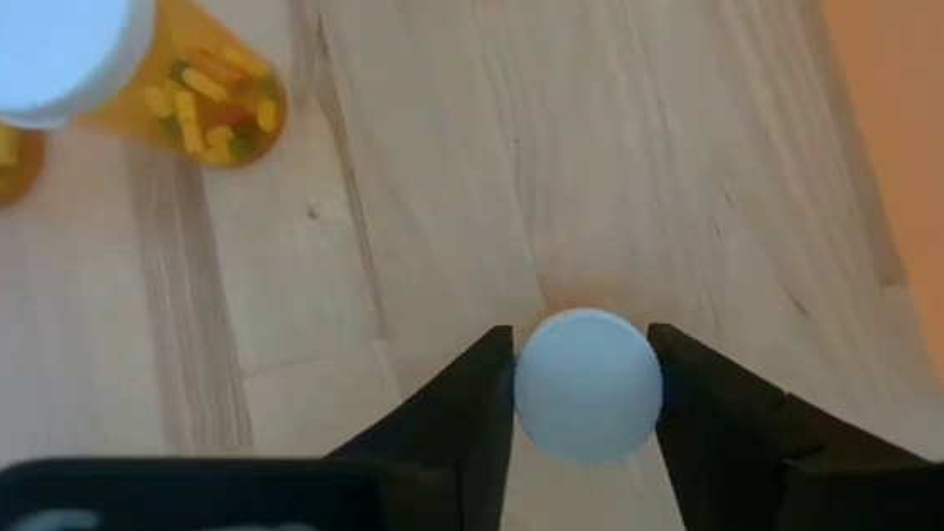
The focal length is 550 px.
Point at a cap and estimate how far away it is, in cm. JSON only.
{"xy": [587, 370], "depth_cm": 9.7}
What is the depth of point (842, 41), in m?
0.157
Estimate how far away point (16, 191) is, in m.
0.170
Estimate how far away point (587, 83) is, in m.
0.162
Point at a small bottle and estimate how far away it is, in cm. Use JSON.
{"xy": [112, 58], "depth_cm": 10.3}
